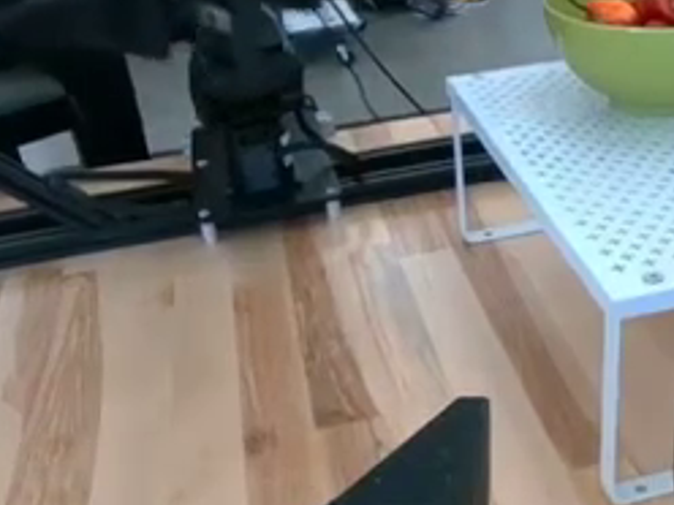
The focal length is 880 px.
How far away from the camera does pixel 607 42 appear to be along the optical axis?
500mm

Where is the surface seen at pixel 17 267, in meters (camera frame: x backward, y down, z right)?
(-0.784, 0.013, -0.256)

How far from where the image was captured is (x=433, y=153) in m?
0.831

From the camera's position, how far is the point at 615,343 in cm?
40.1

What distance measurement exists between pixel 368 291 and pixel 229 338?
106mm

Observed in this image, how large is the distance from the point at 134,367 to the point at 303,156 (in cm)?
24.7

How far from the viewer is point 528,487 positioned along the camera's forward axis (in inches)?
18.70

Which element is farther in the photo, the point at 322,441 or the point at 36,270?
the point at 36,270

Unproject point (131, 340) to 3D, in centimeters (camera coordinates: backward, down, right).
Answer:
(-66.2, 6.4, -14.1)

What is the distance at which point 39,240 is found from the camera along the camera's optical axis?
0.785m

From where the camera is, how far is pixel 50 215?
785 mm

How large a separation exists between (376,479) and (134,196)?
0.773 meters

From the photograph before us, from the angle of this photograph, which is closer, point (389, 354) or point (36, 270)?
point (389, 354)

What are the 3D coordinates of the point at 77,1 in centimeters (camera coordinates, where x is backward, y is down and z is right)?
(-48.7, -12.8, -12.9)

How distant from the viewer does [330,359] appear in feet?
1.987

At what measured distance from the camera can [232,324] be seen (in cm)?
66.4

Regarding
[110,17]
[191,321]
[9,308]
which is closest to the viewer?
[110,17]

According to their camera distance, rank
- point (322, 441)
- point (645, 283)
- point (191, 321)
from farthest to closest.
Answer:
point (191, 321) → point (322, 441) → point (645, 283)

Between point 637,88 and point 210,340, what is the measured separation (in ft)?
1.115

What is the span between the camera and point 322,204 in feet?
2.577

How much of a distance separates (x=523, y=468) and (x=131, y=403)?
260 mm

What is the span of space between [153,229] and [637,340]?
0.423 metres

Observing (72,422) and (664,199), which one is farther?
(72,422)
